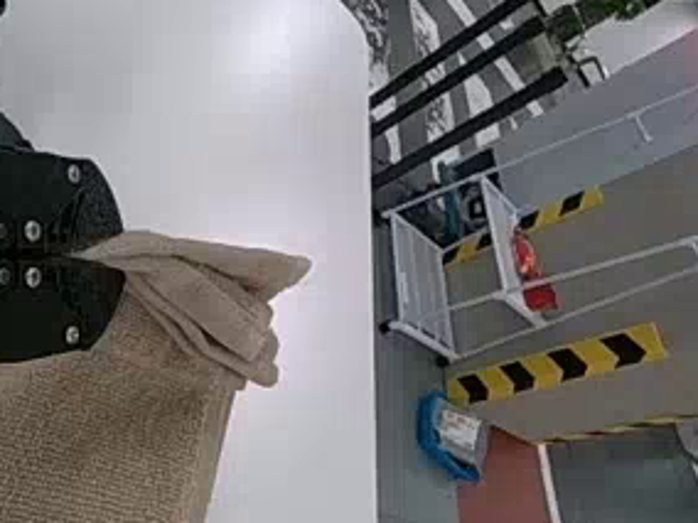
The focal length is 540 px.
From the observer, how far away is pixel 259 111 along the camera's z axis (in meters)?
0.500

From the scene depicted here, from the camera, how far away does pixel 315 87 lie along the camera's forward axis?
603mm

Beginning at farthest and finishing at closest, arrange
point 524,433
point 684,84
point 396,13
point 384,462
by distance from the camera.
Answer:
point 396,13 → point 524,433 → point 684,84 → point 384,462

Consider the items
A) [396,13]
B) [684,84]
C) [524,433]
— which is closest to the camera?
[684,84]

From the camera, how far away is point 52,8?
35.4 centimetres

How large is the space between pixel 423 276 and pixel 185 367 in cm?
207.0

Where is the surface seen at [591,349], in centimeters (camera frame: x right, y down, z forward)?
(83.7, 30.7, 193.2)

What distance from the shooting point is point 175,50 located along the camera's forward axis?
441mm

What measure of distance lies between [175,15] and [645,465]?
187.68 inches

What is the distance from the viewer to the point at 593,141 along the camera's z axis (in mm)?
2247

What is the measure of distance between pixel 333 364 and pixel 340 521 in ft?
0.385

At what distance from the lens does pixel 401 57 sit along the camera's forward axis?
3.528m

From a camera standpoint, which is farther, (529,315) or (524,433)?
(524,433)

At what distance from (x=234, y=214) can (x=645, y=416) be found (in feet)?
7.916

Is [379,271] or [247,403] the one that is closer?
[247,403]

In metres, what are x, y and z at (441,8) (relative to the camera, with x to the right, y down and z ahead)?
(0.841, -2.342, 4.948)

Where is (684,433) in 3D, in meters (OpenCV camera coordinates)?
(3.406, 1.755, 5.742)

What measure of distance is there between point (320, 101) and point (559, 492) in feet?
9.192

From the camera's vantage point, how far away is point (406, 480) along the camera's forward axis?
6.099ft

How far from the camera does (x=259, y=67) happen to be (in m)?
0.528

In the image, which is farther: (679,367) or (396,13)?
(396,13)

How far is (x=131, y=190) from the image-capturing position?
13.85 inches

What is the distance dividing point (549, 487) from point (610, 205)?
4.808 ft
